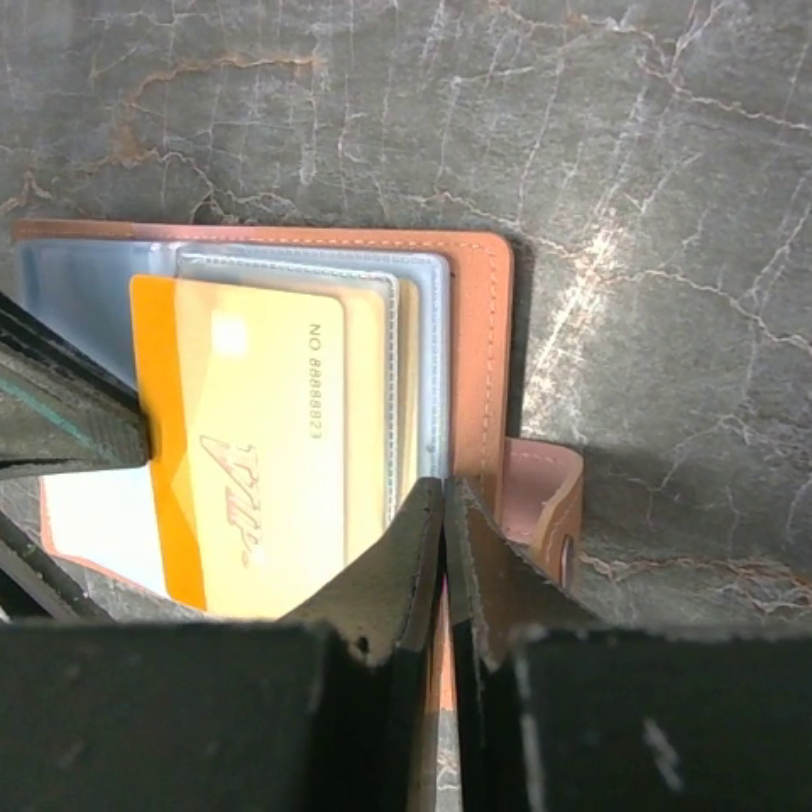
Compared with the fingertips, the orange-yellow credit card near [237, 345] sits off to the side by 1.8 inches to the left.
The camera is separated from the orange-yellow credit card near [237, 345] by 6.2 inches.
